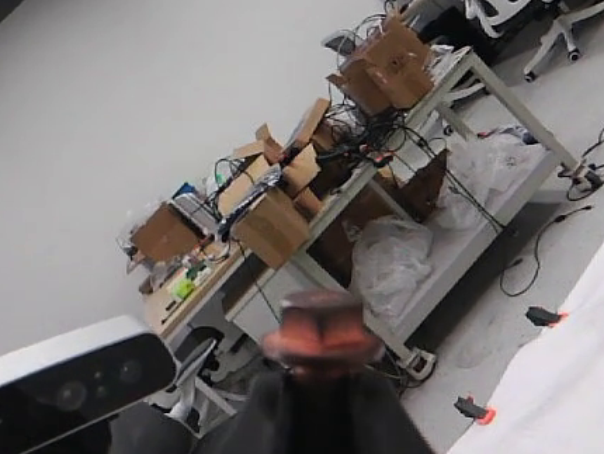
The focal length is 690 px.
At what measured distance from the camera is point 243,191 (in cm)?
285.6

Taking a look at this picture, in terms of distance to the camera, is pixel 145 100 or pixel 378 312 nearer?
pixel 378 312

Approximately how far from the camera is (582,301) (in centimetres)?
69.9

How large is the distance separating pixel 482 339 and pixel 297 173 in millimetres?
896

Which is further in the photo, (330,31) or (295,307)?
(330,31)

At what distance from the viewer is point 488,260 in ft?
8.923

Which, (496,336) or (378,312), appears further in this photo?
(378,312)

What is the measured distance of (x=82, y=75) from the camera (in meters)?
3.796

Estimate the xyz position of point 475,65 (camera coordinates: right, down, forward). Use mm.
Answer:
(634, -590, 2508)

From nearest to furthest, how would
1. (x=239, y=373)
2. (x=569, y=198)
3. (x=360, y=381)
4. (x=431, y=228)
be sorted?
(x=360, y=381)
(x=569, y=198)
(x=431, y=228)
(x=239, y=373)

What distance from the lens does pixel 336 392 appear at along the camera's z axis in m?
0.112

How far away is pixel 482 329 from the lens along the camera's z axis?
237.8 cm

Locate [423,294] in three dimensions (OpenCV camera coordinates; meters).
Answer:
(0.456, 0.253, 2.583)

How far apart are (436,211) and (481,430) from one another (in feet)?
7.835

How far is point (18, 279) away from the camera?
3.712m

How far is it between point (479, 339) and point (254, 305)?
1.145 meters

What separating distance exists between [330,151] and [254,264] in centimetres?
66.8

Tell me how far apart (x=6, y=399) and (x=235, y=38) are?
3.980 metres

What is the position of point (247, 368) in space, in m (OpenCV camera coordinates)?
(-0.276, 0.726, 3.554)

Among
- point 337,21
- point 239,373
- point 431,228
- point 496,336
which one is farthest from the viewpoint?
point 337,21

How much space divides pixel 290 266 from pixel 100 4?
1945mm

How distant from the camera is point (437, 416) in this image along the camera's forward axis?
7.294 feet

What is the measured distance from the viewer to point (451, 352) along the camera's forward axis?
2441 mm
